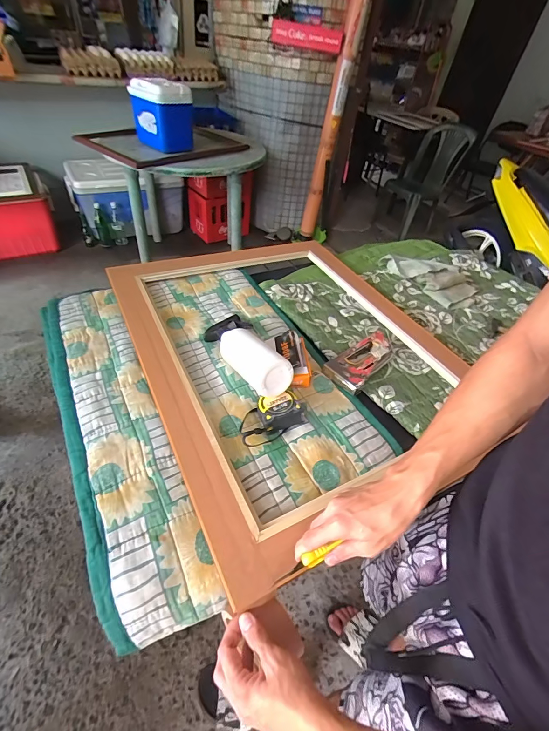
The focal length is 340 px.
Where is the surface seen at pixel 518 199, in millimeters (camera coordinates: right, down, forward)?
(1308, -886, 1837)

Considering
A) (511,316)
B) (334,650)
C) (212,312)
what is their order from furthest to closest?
(334,650) → (511,316) → (212,312)

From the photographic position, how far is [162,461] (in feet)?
1.629

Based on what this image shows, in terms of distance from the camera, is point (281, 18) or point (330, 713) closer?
point (330, 713)

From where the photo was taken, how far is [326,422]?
57.3cm

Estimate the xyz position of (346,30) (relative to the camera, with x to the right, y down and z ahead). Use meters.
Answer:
(0.399, -1.842, 1.888)

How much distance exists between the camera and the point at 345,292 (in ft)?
2.855

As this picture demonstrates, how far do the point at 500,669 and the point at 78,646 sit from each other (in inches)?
42.42

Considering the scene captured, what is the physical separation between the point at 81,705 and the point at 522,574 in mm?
1119

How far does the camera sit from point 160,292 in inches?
31.30

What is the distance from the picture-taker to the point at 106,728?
32.27 inches

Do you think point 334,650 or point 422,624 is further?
point 334,650

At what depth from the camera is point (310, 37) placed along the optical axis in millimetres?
1947

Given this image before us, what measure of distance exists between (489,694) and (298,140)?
9.306 feet

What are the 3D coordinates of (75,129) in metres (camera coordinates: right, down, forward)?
(-1.281, -1.518, 2.208)

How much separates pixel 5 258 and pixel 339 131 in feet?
7.687

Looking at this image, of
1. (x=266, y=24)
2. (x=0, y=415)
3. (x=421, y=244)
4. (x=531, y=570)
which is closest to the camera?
(x=531, y=570)

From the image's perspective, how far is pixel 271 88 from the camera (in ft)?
7.468

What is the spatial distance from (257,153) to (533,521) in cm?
210.8

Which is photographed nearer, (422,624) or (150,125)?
(422,624)

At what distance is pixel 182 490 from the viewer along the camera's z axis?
46.9 centimetres

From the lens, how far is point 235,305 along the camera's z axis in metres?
0.785

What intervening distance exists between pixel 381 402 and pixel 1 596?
3.933 ft
